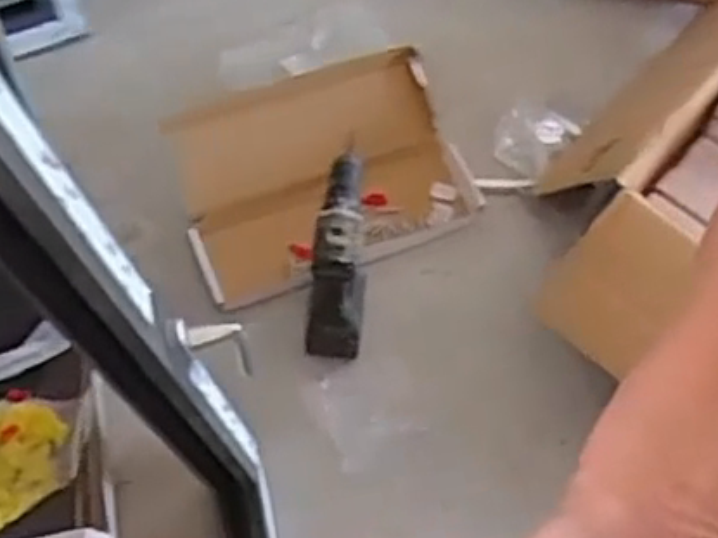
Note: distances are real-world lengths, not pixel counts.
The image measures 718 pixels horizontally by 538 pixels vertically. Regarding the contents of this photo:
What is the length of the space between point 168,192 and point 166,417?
658mm

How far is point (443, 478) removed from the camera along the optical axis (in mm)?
1477

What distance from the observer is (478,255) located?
5.424ft

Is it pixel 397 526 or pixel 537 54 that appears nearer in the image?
pixel 397 526

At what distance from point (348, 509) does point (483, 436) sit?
0.21 metres

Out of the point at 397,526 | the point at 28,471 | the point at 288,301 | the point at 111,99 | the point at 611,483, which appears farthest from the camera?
the point at 111,99

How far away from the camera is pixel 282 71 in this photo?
72.19 inches

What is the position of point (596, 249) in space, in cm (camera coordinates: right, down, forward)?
(32.2, -2.6, 147.8)

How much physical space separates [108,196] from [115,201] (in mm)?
13

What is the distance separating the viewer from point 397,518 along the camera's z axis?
1.45m

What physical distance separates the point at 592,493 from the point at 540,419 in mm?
1222

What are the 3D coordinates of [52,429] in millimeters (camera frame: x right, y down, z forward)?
(-385, 202, 1353)

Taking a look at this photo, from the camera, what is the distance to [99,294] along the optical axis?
863 mm

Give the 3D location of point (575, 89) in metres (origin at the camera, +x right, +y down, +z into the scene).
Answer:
(0.437, -0.365, 2.194)

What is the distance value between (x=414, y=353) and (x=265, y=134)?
0.41 meters

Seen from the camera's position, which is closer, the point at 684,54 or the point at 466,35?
the point at 684,54

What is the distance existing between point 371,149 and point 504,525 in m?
0.60

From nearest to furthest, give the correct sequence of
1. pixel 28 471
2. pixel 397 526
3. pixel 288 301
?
pixel 28 471 → pixel 397 526 → pixel 288 301

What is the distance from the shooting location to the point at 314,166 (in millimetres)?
1681

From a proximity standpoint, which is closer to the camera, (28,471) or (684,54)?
(28,471)

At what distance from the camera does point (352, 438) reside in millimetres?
1453

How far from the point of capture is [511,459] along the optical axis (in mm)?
1498

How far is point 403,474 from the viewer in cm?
146.4
